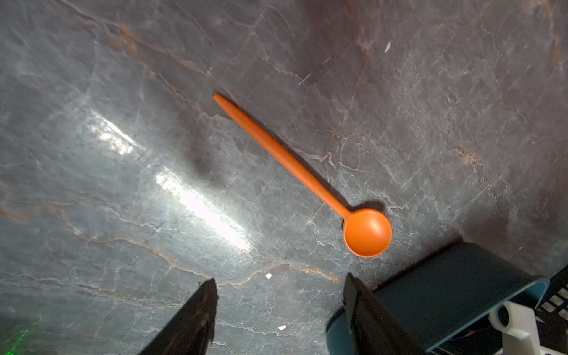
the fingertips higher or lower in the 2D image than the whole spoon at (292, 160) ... Lower.
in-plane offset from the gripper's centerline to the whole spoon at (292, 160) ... 0.7 cm right, 3.8 cm up.
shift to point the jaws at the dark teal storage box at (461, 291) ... 17.7 cm right, 9.6 cm down.
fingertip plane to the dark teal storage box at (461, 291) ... 6.5 cm.
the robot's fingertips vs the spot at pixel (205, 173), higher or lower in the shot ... Lower.
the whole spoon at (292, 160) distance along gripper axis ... 5.9 cm.
